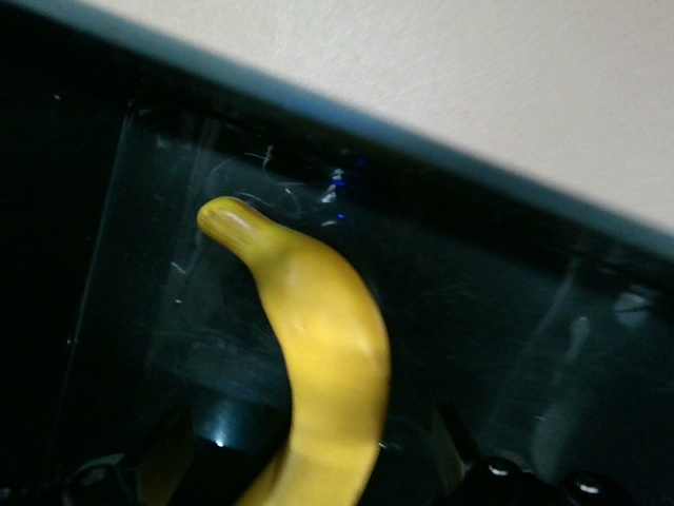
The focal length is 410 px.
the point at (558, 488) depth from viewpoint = 4 inches
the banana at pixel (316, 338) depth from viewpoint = 5 inches
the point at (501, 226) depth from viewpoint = 6 inches
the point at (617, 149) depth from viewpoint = 6 inches
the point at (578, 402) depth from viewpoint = 7 inches
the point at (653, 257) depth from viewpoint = 4 inches
